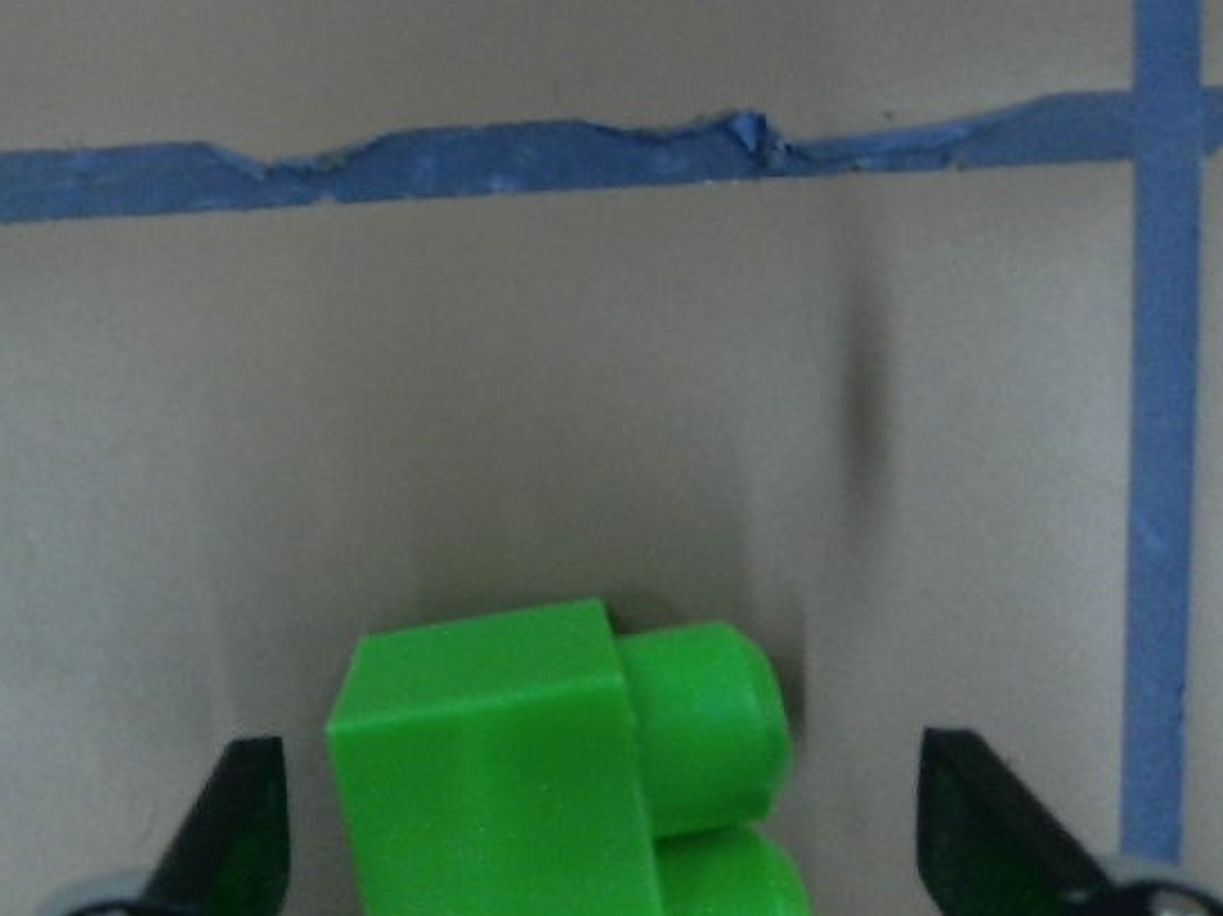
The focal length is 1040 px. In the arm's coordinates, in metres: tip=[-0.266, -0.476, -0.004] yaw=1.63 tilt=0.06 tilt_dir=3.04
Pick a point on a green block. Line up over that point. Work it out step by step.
Green block: at (518, 753)
Spot straight below the gripper: (596, 758)
Error right in the picture ≈ -0.012 m
Error up in the picture ≈ 0.014 m
Picture right, in the arm's axes = (cos(yaw), sin(yaw)) = (cos(1.63), sin(1.63)) = (-0.059, 0.998)
Picture up, in the arm's axes = (-sin(yaw), cos(yaw)) = (-0.998, -0.059)
Move = error right × picture right + error up × picture up = -0.012 × (-0.059, 0.998) + 0.014 × (-0.998, -0.059) = (-0.013, -0.013) m
Target = tip + move = (-0.266, -0.476) + (-0.013, -0.013) = (-0.279, -0.489) m
Distance to move = √((-0.013)² + (-0.013)²) = 0.018 m
Lined up before the move (within 0.02 m)? 0.018 < 0.02, so yes
